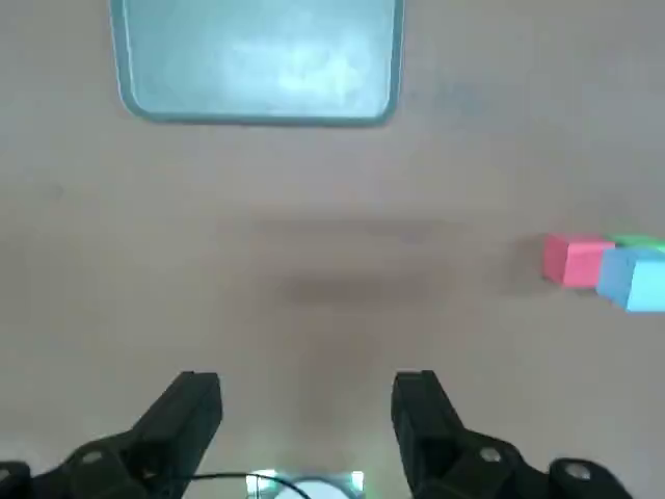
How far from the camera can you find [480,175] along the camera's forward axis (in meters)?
0.54

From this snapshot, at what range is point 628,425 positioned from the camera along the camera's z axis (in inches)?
25.53

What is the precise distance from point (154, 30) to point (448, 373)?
0.62 metres

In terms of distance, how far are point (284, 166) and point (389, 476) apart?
53.2 centimetres

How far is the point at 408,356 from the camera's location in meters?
0.61

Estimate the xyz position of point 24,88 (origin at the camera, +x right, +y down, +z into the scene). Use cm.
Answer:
(-39.5, -20.9, 50.6)

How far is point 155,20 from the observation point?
48.7 cm

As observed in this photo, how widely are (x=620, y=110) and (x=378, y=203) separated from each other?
0.34 metres

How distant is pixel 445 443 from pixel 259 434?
61.8 centimetres

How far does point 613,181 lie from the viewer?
0.54 meters

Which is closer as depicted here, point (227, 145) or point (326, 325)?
point (227, 145)

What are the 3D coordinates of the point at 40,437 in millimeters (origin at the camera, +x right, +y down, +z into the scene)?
(-480, 298, 647)

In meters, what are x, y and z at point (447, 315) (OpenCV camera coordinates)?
(0.165, 0.091, 0.594)

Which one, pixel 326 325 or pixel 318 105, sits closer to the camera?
pixel 318 105

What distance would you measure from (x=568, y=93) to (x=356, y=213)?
313 mm

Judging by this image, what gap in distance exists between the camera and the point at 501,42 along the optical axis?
0.50 meters

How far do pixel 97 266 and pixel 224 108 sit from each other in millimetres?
290

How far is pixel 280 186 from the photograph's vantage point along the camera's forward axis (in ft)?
1.78

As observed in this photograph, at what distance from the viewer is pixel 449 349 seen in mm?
609

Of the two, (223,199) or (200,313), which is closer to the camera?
(223,199)

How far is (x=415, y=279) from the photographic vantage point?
57.8 centimetres
